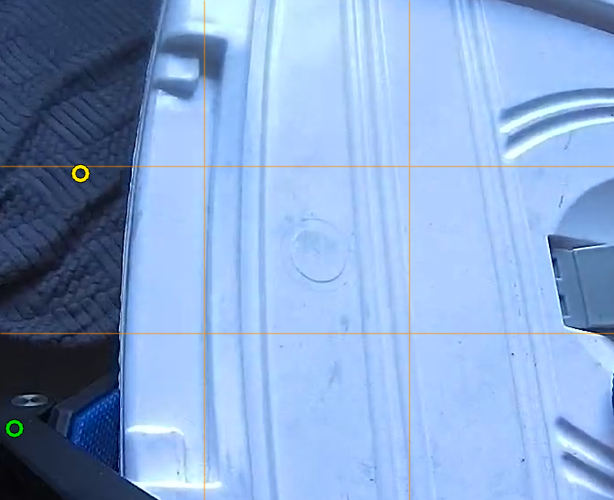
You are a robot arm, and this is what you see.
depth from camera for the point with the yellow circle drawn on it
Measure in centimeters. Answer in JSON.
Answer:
{"value_cm": 57.6}
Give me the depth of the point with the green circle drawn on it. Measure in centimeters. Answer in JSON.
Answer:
{"value_cm": 9.4}
